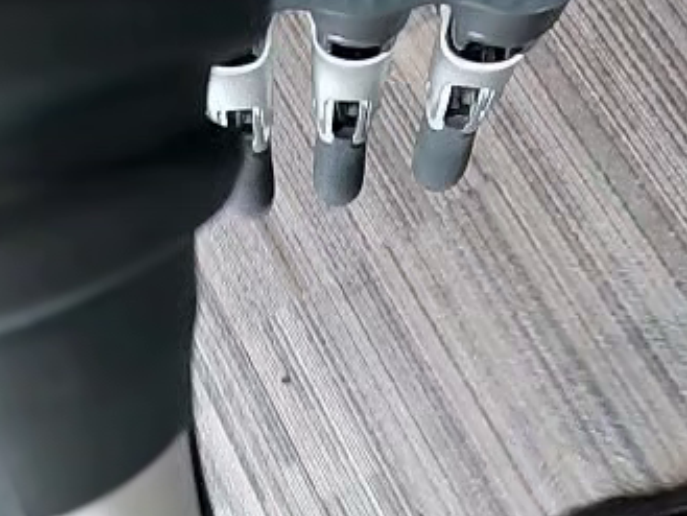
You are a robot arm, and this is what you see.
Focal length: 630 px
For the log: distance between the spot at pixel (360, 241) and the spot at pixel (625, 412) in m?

Straight line: 0.274 meters.

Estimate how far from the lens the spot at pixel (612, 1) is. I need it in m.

0.540 meters or so.

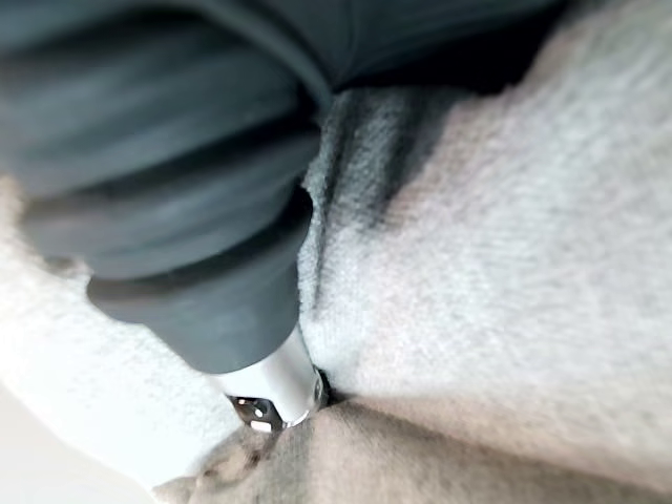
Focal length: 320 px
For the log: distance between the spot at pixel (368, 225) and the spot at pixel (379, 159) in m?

Straight line: 0.014 meters.

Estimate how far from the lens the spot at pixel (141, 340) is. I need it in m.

0.085 meters or so.

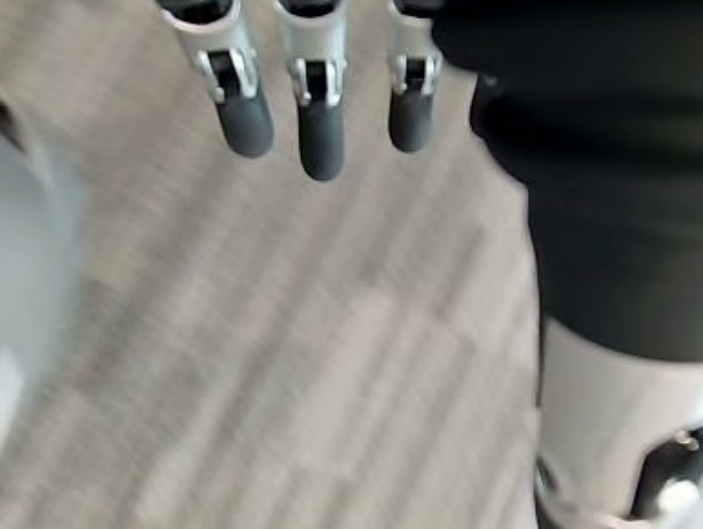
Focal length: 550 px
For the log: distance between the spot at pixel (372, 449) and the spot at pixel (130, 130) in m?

Straight line: 0.454 meters.

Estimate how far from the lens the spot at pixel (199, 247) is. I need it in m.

0.575 meters or so.

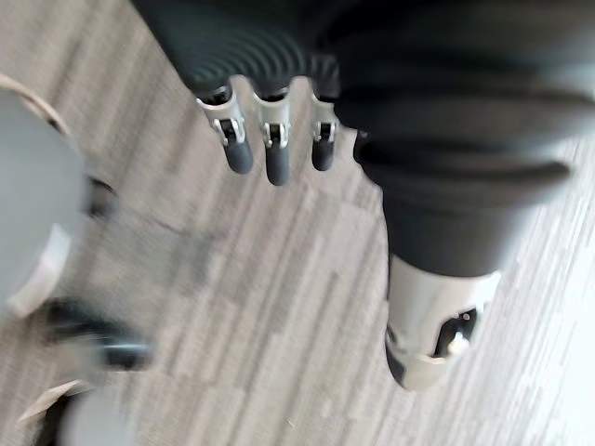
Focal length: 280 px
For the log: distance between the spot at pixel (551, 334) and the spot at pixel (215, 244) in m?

Straight line: 1.616 meters.

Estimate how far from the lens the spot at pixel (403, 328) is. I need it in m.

0.084 meters or so.

